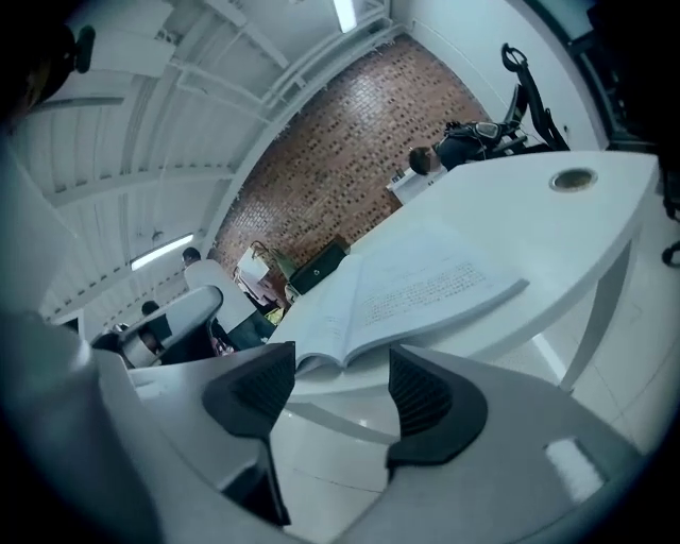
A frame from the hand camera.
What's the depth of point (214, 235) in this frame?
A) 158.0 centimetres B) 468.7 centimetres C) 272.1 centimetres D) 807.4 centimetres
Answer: C)
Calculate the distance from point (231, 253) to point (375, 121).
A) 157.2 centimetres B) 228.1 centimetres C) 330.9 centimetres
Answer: C)
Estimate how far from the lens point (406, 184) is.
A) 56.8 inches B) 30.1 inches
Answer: A)
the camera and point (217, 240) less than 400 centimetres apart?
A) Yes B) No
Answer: A)
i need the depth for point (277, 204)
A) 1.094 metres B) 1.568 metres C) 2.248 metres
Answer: C)
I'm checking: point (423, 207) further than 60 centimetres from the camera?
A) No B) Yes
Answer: A)
